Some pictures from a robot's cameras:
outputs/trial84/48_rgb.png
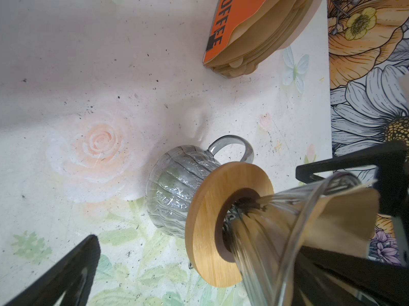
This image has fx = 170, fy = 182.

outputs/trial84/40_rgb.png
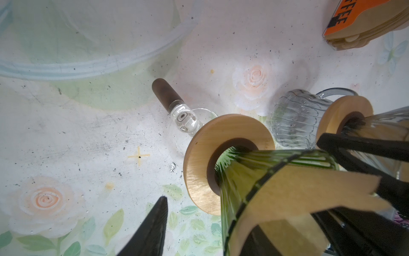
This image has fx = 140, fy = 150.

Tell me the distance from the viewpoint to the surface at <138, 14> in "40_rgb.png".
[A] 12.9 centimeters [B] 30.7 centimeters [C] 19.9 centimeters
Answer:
[C] 19.9 centimeters
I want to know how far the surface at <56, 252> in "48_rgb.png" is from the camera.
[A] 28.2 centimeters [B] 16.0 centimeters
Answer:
[B] 16.0 centimeters
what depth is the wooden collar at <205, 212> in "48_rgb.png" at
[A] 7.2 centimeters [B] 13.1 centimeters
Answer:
[B] 13.1 centimeters
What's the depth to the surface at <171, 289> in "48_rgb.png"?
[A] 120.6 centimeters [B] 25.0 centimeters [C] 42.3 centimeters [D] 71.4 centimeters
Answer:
[B] 25.0 centimeters
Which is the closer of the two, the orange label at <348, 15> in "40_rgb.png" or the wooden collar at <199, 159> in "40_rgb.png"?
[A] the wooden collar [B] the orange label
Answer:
[A] the wooden collar
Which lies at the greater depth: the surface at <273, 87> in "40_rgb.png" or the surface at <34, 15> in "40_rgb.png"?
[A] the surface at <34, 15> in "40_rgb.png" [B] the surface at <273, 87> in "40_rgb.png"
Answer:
[B] the surface at <273, 87> in "40_rgb.png"
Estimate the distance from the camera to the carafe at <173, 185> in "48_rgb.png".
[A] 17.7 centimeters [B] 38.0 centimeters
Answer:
[A] 17.7 centimeters
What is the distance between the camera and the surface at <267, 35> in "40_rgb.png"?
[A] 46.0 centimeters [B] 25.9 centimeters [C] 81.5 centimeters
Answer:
[B] 25.9 centimeters
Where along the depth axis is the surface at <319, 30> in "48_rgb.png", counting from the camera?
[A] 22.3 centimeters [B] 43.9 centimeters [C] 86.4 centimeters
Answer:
[B] 43.9 centimeters
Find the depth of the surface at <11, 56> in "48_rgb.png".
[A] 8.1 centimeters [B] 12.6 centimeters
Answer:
[B] 12.6 centimeters
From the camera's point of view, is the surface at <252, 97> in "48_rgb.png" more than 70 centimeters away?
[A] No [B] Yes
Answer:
[A] No
